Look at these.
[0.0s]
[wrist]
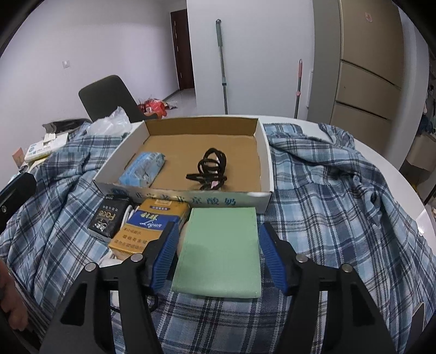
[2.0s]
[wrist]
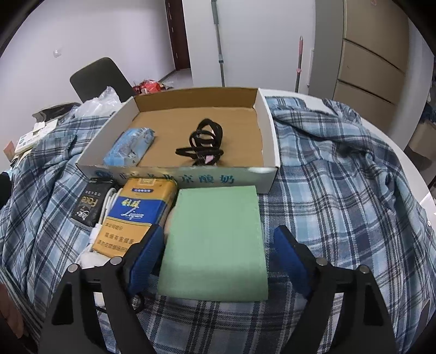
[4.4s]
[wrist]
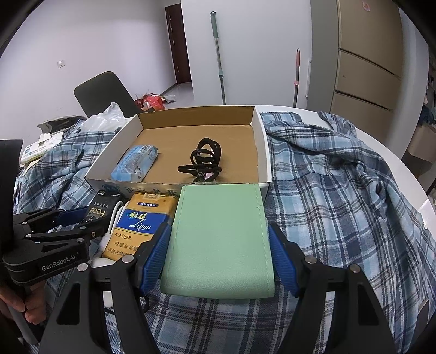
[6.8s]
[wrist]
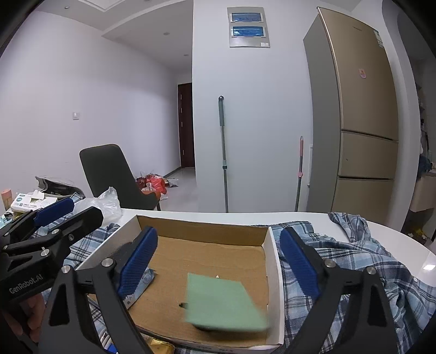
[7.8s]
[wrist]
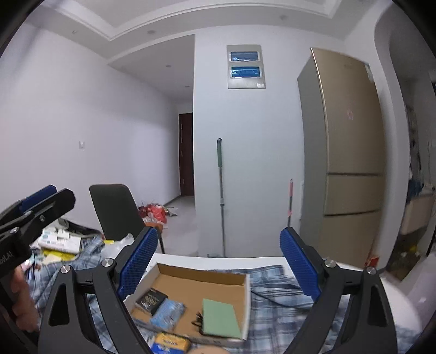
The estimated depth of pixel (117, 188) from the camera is 904 millimeters.
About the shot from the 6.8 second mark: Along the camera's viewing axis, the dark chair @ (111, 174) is 803 millimeters out.
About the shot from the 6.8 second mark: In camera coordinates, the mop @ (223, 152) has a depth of 1272 millimeters.
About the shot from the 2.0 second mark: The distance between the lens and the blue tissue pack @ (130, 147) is 192 millimeters.
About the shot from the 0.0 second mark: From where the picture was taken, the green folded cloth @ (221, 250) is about 135 millimeters away.
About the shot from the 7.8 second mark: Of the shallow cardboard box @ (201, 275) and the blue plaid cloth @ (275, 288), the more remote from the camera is the shallow cardboard box.
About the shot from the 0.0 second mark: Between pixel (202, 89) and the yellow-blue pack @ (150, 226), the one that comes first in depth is the yellow-blue pack @ (150, 226).
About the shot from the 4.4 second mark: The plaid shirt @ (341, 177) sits 199 millimeters from the camera.
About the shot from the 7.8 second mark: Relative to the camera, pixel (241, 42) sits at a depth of 1191 millimeters.
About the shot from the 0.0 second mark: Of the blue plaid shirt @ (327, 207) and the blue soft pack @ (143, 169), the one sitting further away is the blue soft pack.
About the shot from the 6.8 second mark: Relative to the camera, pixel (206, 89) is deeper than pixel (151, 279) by 992 millimeters.
